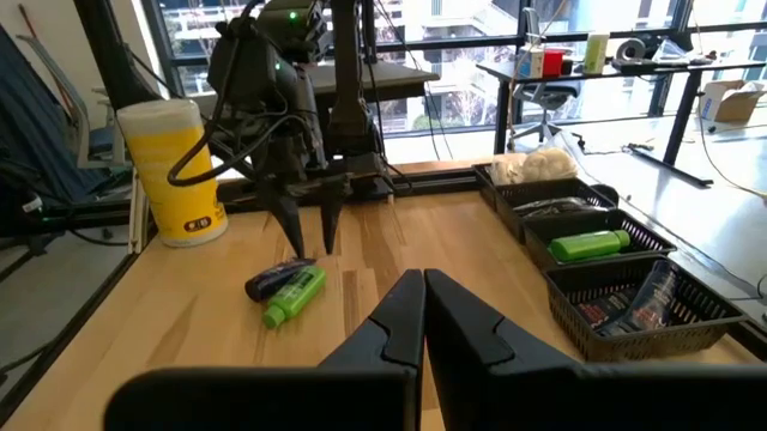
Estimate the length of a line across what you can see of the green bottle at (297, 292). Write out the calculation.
Real size ≈ 9.8 cm
Endpoints: (266, 324), (321, 269)
Size in pixels = sqrt((321 - 266)^2 + (324 - 269)^2) = 78 px
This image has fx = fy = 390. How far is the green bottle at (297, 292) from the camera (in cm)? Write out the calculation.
Distance = focal length * real size / size in pixels = 390 * 9.8 / 78 = 49.0 cm
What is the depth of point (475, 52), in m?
3.453
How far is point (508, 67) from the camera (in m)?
2.466
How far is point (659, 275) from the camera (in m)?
0.418
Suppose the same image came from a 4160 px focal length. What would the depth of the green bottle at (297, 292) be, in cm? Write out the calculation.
Distance = focal length * real size / size in pixels = 4160 * 9.8 / 78 = 522.7 cm
